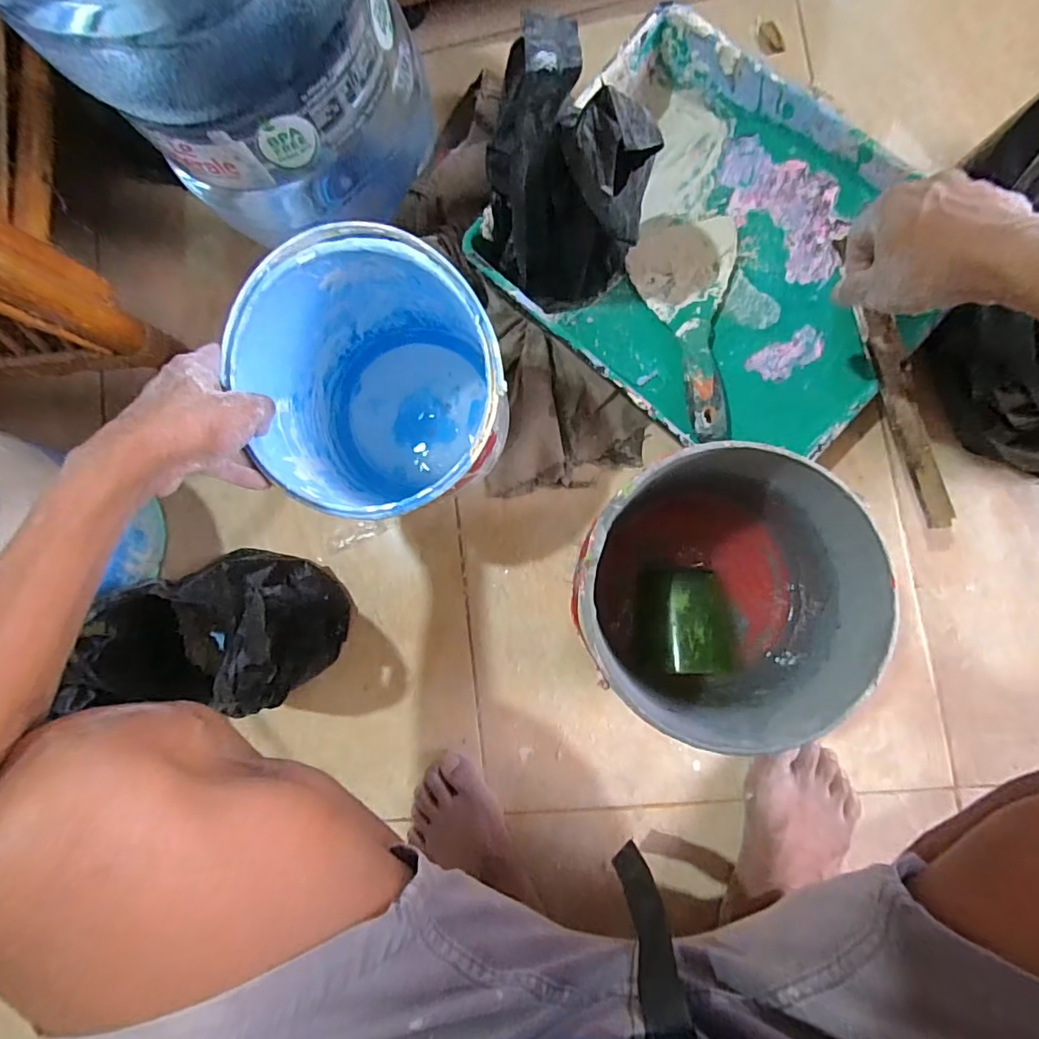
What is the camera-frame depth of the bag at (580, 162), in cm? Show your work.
Edges: (575, 22), (514, 285)
Physical size across the line of sight ≈ 20.3 cm
Size in pixels = sqrt((575 - 514)^2 + (285 - 22)^2) = 270 px
Focal length ≈ 540 px
Distance = focal length * physical size / size in pixels = 540 * 20.3 / 270 = 40.6 cm
